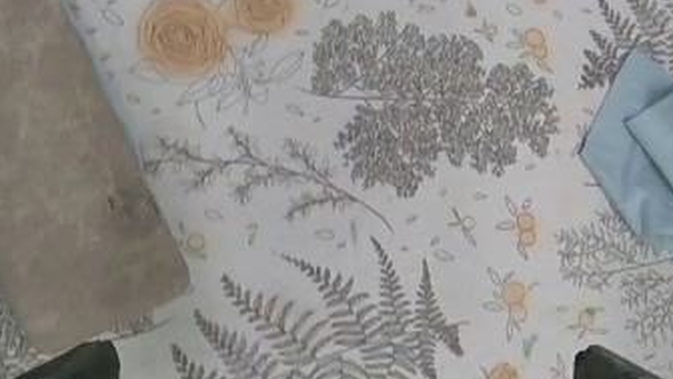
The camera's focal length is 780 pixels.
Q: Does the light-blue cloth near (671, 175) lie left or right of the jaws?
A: Right.
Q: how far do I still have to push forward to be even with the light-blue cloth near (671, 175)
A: 21.8 cm.
